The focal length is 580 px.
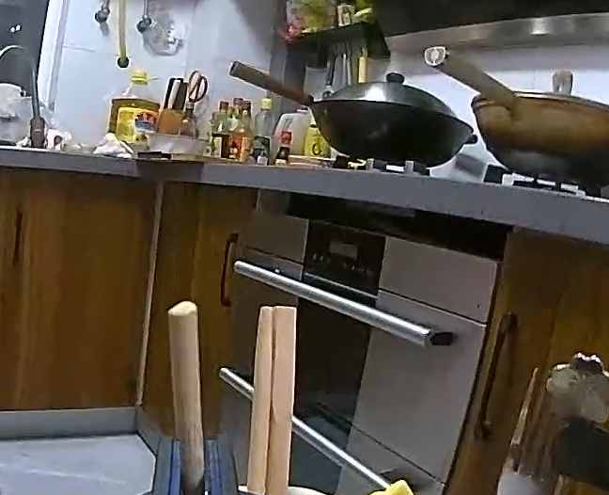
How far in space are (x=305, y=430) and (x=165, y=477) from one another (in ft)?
2.615

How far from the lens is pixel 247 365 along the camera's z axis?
43.34 inches

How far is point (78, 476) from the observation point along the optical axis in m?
1.280

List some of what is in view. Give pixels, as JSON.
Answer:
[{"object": "wooden chopstick", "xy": [182, 377]}]

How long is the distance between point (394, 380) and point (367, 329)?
0.088 m

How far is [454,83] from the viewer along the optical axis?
1.425 metres

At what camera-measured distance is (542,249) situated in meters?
0.613

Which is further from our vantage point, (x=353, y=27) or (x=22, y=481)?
(x=353, y=27)

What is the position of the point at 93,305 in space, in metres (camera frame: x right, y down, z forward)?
(-0.552, 0.148, 1.447)

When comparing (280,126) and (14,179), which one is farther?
(280,126)

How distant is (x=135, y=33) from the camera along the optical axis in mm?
1937

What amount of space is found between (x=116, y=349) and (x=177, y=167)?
1.740 ft

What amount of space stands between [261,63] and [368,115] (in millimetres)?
948

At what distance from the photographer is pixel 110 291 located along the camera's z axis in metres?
1.471

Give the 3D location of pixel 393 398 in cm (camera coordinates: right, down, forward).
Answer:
(12.7, 20.4, 78.1)

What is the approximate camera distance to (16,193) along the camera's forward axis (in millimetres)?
1294

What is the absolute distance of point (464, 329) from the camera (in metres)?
0.694

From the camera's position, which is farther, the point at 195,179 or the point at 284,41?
the point at 284,41
